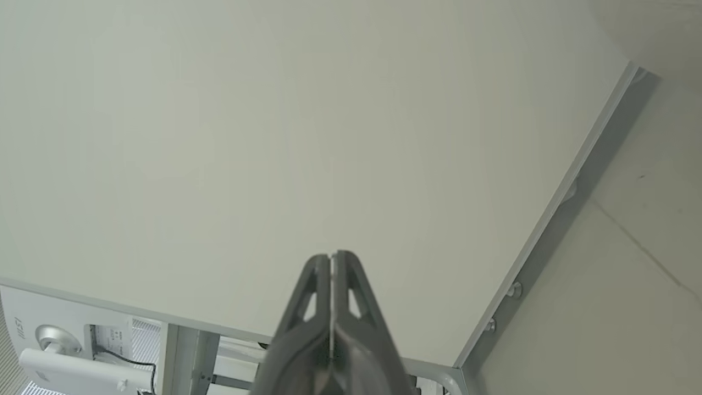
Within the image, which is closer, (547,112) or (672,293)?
(672,293)

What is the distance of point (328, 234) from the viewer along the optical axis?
2.503 feet

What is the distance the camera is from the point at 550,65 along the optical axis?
64.4 centimetres

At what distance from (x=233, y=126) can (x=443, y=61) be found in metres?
0.342

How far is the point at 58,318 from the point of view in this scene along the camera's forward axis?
0.994 m

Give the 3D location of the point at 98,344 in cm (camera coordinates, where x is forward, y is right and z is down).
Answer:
(104.5, -65.7, 38.3)

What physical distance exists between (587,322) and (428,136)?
1.332ft

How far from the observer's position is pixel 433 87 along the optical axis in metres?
0.651

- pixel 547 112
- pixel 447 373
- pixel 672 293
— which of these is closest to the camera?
pixel 672 293

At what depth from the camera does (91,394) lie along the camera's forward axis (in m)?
1.160

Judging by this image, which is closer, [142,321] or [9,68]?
[9,68]

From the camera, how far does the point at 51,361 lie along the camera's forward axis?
1029 millimetres

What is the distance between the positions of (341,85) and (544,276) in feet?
1.852

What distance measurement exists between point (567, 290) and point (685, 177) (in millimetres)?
281

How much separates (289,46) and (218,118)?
0.160 m

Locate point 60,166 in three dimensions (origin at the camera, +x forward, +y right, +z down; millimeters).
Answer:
(670, -490, -52)

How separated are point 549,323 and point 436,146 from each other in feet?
1.351

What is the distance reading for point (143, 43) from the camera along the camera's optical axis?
23.25 inches

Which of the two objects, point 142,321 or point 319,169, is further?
point 142,321

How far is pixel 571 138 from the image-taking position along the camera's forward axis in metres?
0.698

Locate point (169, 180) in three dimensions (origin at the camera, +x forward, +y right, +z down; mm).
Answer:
(695, -310, -30)

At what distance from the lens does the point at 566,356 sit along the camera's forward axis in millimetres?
740

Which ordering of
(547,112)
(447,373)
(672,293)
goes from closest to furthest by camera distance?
1. (672,293)
2. (547,112)
3. (447,373)
